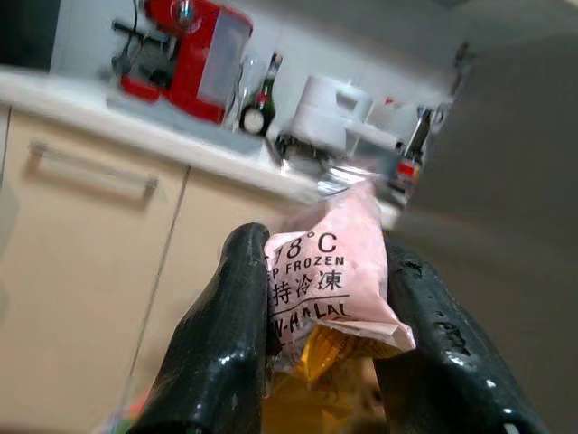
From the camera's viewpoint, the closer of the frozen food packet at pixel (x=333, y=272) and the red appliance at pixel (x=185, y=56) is the frozen food packet.
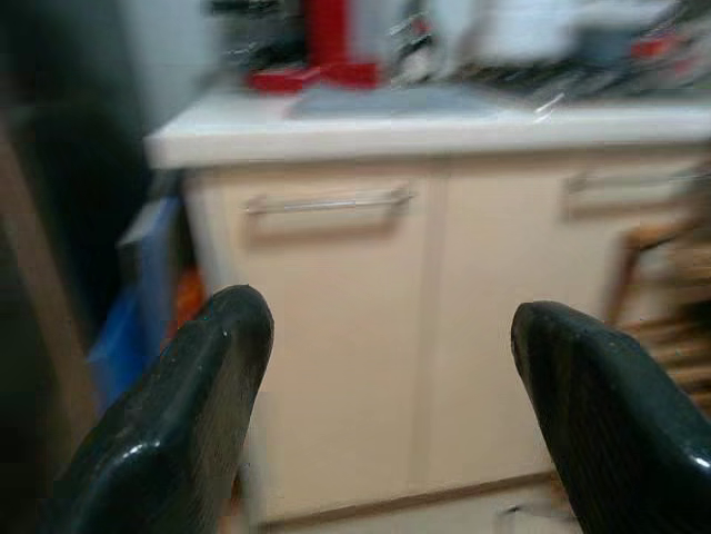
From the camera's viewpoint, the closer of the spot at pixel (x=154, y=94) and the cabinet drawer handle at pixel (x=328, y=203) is the cabinet drawer handle at pixel (x=328, y=203).
